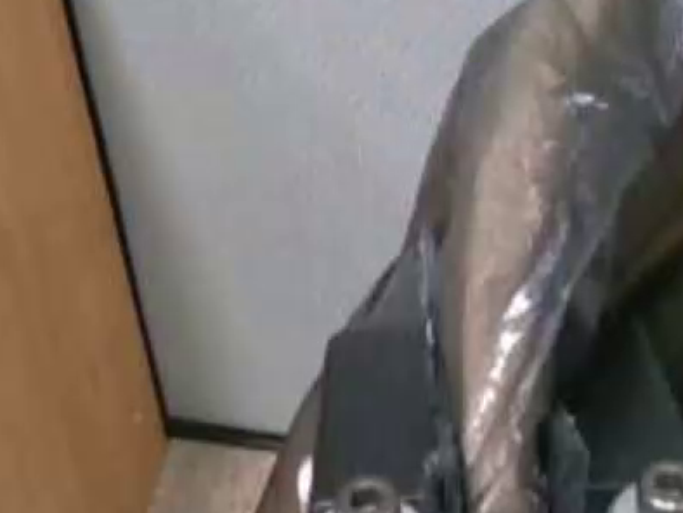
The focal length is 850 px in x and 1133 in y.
Question: How far is the spot at (189, 194) from where the picture was taken? Answer in a sentence.
Answer: That's 0.596m.

Question: depth of the spot at (416, 286)
Tell me briefly.
Answer: 0.139m, roughly.

Question: What's the additional depth of the spot at (167, 300) compared with the spot at (458, 460)? Answer in a sentence.
Answer: It's 0.547m deeper.

